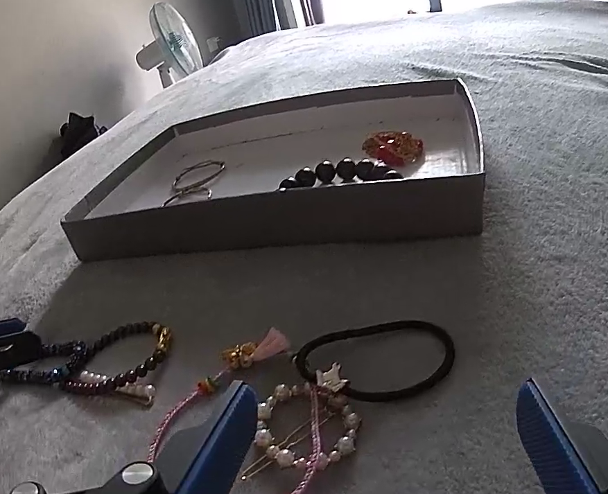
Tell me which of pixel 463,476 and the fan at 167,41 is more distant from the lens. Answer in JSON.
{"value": "fan at 167,41"}
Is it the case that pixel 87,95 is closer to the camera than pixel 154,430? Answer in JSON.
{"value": false}
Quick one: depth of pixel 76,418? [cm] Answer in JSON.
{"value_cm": 16.9}
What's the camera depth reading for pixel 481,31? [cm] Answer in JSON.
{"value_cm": 66.9}
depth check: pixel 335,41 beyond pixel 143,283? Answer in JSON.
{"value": true}
